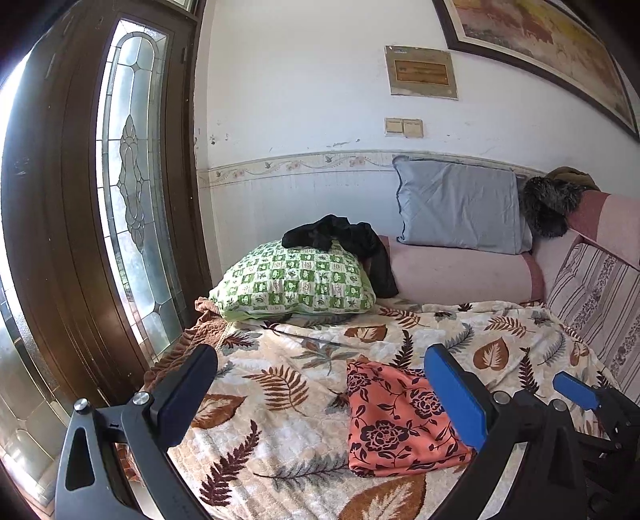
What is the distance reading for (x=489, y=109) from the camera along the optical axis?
2.447ft

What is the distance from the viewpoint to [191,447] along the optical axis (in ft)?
1.114

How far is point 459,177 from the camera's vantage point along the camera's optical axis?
0.834 m

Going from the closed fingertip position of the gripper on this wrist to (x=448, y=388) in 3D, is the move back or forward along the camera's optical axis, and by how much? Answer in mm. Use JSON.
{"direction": "back", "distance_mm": 45}

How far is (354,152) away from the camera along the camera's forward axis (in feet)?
3.251

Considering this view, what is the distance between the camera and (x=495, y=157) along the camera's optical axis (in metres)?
0.828

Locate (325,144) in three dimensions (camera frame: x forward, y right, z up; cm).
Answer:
(100.7, 2.9, 59.5)

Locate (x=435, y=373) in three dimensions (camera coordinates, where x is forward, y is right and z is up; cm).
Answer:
(10.0, 5.5, -4.6)

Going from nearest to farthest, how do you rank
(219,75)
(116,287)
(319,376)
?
(319,376)
(116,287)
(219,75)

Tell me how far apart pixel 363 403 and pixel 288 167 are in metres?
1.033

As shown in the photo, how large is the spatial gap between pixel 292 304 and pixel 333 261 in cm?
18.9

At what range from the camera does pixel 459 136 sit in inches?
33.39

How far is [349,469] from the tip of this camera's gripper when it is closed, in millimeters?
356

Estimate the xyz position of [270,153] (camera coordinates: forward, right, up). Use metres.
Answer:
(1.071, -0.235, 0.592)

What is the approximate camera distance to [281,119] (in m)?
0.998

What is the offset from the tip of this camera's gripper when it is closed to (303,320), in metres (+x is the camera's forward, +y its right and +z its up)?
(0.650, -0.052, -0.111)

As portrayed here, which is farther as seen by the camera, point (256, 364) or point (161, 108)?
point (161, 108)

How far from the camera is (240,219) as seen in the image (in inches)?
48.35

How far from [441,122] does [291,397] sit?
1188mm

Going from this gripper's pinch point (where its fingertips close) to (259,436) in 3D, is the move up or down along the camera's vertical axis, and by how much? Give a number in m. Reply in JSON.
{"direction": "down", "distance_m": 0.270}

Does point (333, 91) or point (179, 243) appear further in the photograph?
point (179, 243)

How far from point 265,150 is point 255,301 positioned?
77.4 cm

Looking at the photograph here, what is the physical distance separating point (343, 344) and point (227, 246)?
0.937 m

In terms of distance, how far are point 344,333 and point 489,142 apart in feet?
3.518

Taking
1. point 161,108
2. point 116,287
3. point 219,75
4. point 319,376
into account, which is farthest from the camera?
point 219,75

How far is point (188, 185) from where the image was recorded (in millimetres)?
1060
